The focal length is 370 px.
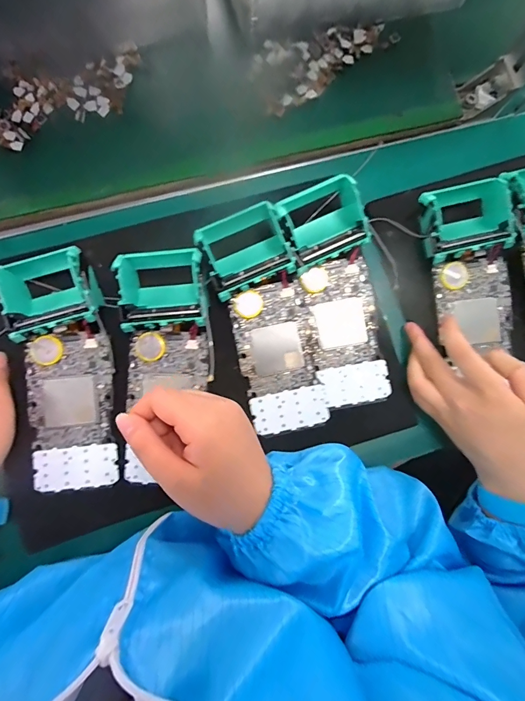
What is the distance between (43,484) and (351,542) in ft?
0.811

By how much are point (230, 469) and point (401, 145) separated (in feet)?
1.158

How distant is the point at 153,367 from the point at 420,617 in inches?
10.02

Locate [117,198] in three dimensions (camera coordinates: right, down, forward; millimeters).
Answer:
(-135, -141, 342)

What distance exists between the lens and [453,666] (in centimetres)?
19.7

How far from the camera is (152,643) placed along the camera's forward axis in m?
0.186

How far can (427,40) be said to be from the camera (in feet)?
1.248

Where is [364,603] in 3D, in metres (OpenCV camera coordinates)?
(0.064, 0.159, 0.232)

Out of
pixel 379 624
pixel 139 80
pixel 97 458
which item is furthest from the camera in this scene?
pixel 139 80

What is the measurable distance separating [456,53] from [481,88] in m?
0.051

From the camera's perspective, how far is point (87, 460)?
30.6 centimetres

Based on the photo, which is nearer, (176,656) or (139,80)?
(176,656)

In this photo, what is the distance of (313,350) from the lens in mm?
329

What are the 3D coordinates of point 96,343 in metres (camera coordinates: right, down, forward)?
(-0.140, -0.006, 0.310)

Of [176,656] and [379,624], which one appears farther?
[379,624]

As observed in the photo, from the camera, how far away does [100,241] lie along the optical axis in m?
0.337

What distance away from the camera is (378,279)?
354 mm

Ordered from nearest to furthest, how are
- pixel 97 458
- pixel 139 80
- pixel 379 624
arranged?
pixel 379 624
pixel 97 458
pixel 139 80

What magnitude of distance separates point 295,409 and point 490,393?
15.1cm

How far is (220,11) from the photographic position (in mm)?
325

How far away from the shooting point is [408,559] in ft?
0.857

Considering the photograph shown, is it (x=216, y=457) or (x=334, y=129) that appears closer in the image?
(x=216, y=457)

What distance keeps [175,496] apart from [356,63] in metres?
0.422
